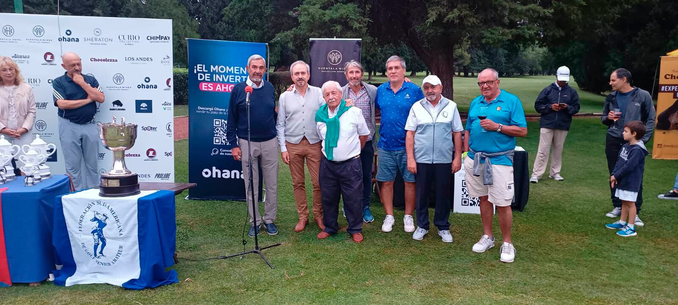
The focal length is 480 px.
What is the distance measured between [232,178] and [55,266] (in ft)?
8.59

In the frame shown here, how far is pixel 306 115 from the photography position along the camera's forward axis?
4727 millimetres

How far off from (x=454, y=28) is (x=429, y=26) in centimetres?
63

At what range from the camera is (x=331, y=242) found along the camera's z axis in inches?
183

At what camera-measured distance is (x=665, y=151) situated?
8.25 metres

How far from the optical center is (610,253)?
4363mm

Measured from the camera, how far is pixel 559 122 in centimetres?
723

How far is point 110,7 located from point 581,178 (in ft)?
96.4

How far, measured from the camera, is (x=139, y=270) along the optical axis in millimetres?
3570

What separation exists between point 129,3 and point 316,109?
29257mm

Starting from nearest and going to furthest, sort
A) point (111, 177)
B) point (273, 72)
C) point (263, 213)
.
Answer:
point (111, 177)
point (263, 213)
point (273, 72)

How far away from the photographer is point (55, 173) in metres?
5.95

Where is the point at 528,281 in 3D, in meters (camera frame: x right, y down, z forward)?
(1.46, 1.00, 3.73)

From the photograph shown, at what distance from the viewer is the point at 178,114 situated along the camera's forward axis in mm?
16875

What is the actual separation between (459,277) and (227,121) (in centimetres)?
259

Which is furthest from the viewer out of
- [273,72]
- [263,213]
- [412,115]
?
[273,72]

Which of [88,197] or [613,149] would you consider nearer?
[88,197]

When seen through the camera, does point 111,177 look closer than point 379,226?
Yes

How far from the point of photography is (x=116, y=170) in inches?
141

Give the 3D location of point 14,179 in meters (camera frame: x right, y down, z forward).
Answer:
(-2.59, 0.22, 3.87)

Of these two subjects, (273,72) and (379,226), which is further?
(273,72)

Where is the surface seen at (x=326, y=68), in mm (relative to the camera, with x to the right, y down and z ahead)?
(-168, -1088, 6301)

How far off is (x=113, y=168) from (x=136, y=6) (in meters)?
29.8
